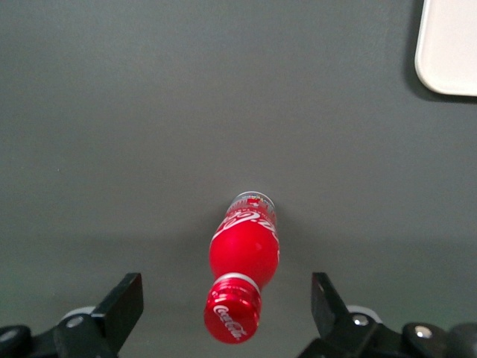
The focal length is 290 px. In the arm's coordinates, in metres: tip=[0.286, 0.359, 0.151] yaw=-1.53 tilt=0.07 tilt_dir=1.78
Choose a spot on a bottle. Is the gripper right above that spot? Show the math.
Bottle: at (245, 253)
Where the gripper would land: (230, 252)
Error right in the picture ~ 0.010 m
Error up in the picture ~ 0.000 m
Picture right, in the arm's axes = (cos(yaw), sin(yaw)) = (cos(-1.53), sin(-1.53)) = (0.041, -0.999)
Picture up, in the arm's axes = (-sin(yaw), cos(yaw)) = (0.999, 0.041)
Move = error right * picture right + error up * picture up = 0.010 * (0.041, -0.999) + 0.000 * (0.999, 0.041) = (0.000, -0.010) m
Goal = tip + move = (0.286, 0.359) + (0.000, -0.010) = (0.286, 0.349) m
Distance to move = sqrt(0.000**2 + (-0.010)**2) = 0.010 m
Lined up (within 0.02 m)? 0.010 < 0.02, so yes
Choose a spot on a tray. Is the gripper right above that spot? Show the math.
Tray: at (451, 51)
Where the gripper would land: (230, 252)
Error right in the picture ~ 0.206 m
Error up in the picture ~ 0.154 m
Picture right, in the arm's axes = (cos(yaw), sin(yaw)) = (cos(-1.53), sin(-1.53)) = (0.041, -0.999)
Picture up, in the arm's axes = (-sin(yaw), cos(yaw)) = (0.999, 0.041)
Move = error right * picture right + error up * picture up = 0.206 * (0.041, -0.999) + 0.154 * (0.999, 0.041) = (0.162, -0.199) m
Goal = tip + move = (0.286, 0.359) + (0.162, -0.199) = (0.448, 0.160) m
Distance to move = sqrt(0.162**2 + (-0.199)**2) = 0.257 m
Lined up (within 0.02 m)? 0.257 >= 0.02, so no
